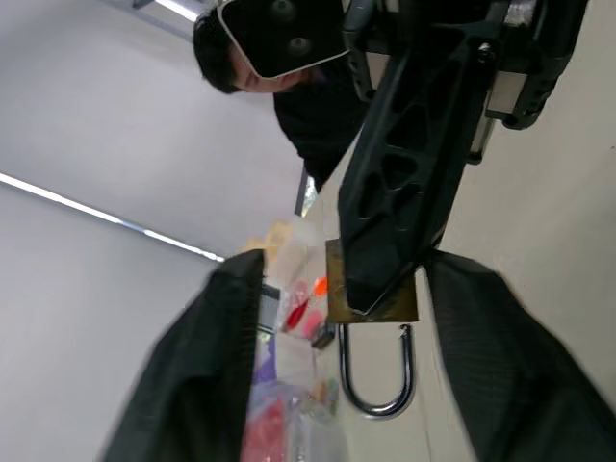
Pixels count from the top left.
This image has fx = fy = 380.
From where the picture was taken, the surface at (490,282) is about 7.9 cm away.
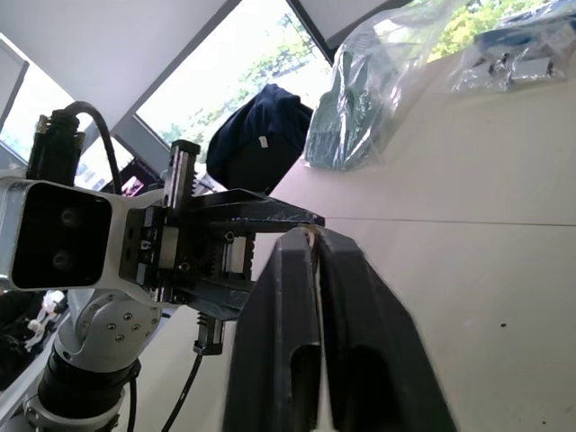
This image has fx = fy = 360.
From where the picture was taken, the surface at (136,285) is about 17.2 cm away.
